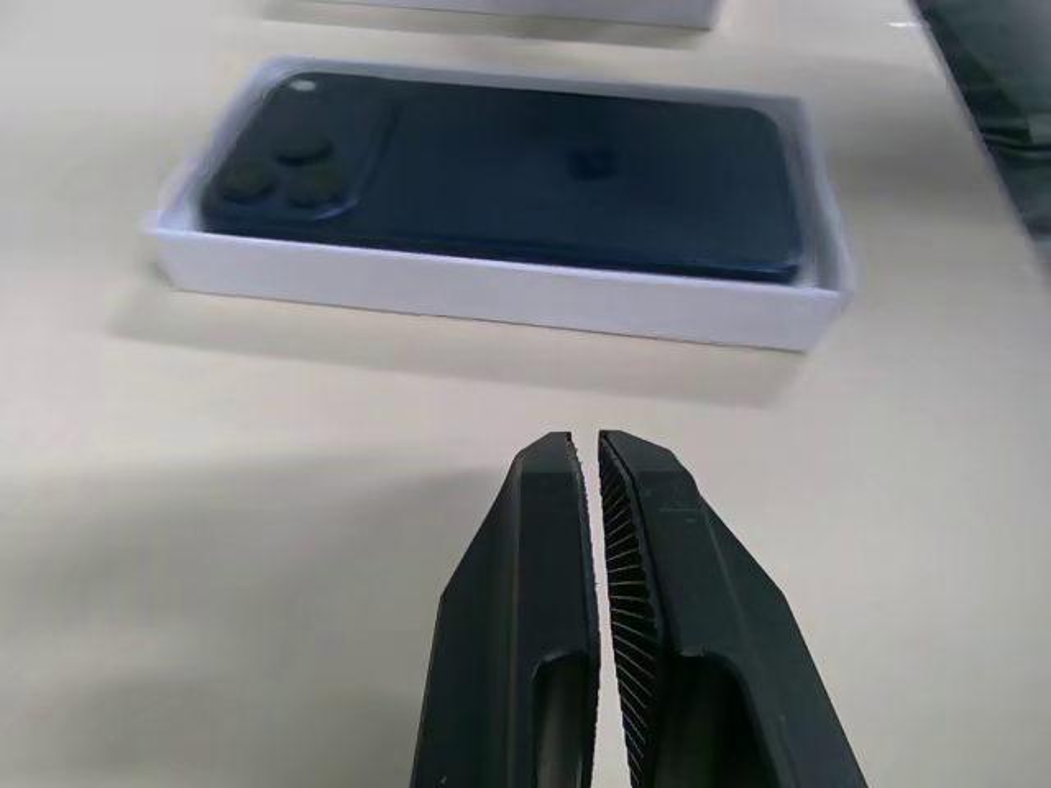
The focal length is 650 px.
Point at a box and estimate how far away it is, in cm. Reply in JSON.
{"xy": [611, 302], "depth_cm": 14.7}
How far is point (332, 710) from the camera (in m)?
0.097
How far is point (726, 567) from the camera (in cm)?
6.7
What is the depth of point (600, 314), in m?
0.150
